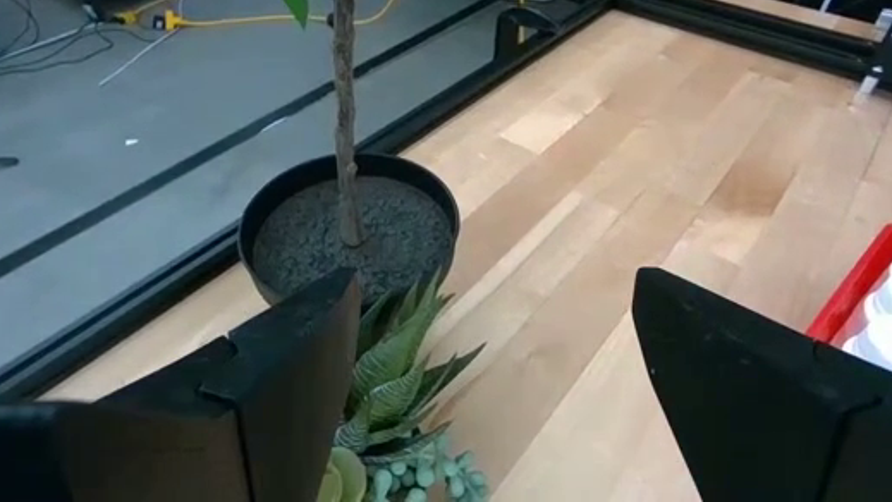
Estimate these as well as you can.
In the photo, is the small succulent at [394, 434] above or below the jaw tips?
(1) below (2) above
1

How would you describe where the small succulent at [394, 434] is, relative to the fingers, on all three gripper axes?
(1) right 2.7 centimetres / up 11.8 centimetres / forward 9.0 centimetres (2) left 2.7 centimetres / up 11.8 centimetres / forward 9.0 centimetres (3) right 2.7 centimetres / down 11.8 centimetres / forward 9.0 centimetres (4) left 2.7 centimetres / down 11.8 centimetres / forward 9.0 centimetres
4

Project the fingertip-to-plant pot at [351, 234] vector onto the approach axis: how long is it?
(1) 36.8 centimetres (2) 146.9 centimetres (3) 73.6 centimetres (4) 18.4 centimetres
4

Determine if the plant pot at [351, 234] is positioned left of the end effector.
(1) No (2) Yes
2

